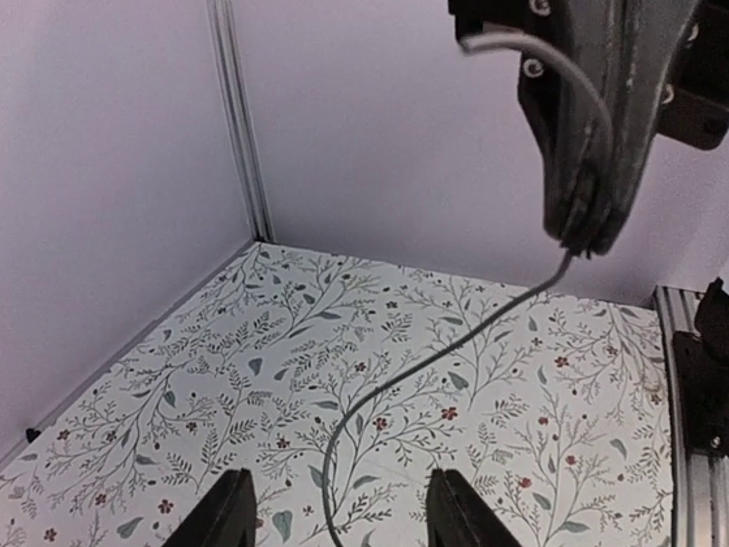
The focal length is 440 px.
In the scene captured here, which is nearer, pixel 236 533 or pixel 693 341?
pixel 236 533

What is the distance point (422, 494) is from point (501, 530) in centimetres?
35.5

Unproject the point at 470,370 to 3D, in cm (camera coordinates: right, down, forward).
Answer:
(12.7, 11.6, 51.4)

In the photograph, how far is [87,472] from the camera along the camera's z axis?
0.402 metres

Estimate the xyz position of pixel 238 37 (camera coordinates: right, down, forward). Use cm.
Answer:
(-21.3, -40.8, 67.1)

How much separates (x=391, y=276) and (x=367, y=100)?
0.907 ft

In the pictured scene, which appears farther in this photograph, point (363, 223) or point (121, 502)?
point (363, 223)

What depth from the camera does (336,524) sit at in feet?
1.190

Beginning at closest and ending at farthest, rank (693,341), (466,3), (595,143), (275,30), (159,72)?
(595,143) < (466,3) < (693,341) < (159,72) < (275,30)

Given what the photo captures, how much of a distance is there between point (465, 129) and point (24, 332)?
2.200ft

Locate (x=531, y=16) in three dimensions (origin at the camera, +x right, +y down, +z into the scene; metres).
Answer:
(0.048, -0.071, 0.104)

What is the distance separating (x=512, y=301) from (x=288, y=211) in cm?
44.8

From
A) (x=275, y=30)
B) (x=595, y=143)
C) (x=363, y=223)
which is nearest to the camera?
(x=595, y=143)

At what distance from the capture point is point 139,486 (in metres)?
0.393

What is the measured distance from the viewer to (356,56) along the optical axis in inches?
24.33

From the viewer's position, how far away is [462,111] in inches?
23.71

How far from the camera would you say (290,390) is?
20.01 inches

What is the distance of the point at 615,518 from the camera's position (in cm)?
32.7

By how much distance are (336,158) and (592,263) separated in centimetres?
45.5

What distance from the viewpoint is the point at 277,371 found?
0.535 metres

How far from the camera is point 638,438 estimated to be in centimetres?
39.6

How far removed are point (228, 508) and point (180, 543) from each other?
14 mm
